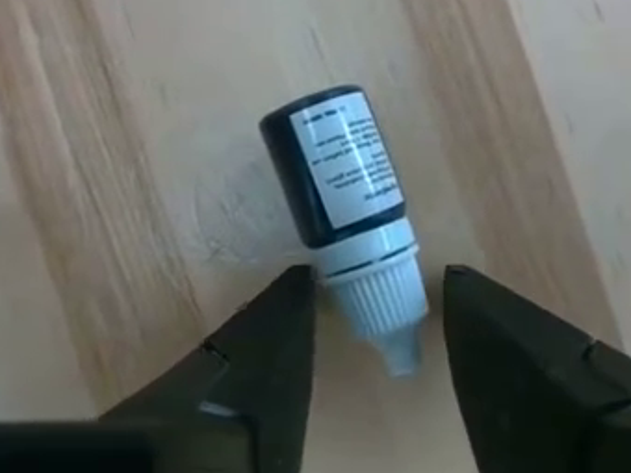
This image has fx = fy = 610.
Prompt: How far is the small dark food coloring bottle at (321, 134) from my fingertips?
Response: 3.4 cm

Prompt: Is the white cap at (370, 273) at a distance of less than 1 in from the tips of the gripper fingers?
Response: yes

